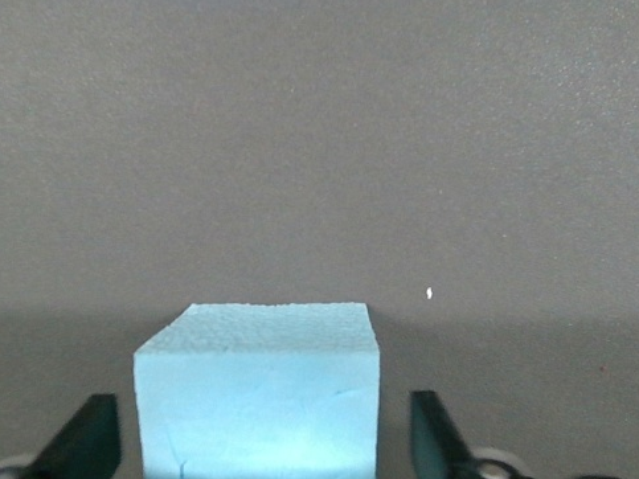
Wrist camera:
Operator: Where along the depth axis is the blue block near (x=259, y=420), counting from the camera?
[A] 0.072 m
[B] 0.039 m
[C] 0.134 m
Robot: C
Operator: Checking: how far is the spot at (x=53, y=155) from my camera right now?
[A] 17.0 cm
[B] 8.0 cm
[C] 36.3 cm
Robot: A
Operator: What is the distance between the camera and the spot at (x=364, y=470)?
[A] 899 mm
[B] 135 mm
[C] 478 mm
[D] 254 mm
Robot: B
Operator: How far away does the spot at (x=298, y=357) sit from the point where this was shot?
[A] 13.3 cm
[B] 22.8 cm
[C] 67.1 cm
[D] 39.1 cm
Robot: A
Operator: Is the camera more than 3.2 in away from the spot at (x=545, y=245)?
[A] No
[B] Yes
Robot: B
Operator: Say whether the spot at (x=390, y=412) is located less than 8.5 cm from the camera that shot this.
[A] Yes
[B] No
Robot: B
